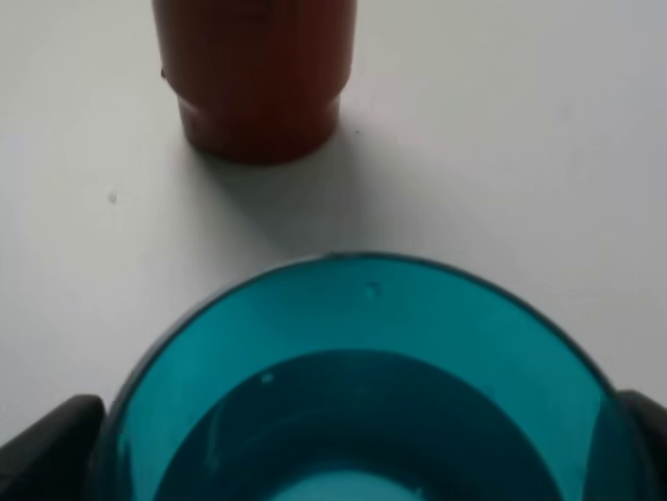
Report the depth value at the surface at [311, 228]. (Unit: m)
0.239

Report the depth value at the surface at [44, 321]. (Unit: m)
0.206

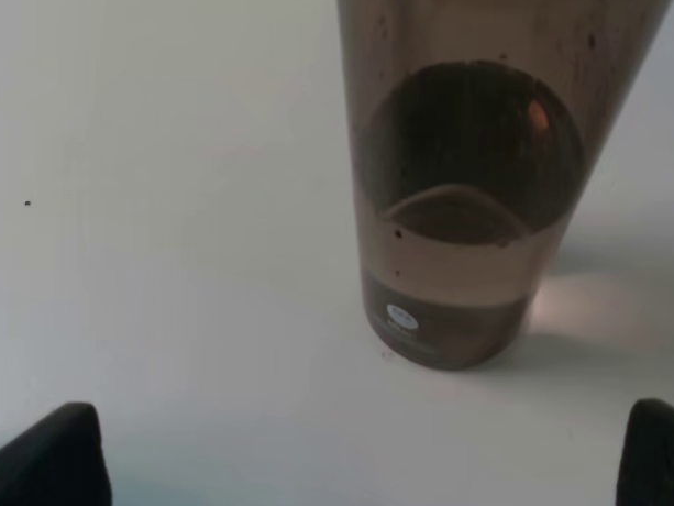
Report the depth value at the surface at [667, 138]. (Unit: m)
0.287

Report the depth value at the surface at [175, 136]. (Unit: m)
0.301

